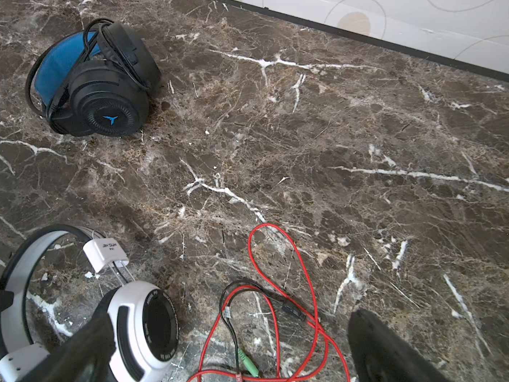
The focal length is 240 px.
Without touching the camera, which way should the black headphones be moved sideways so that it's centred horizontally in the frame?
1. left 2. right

2

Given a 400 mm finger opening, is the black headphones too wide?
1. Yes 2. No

2

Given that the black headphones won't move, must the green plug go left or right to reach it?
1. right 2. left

2

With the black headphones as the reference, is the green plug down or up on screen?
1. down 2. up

1

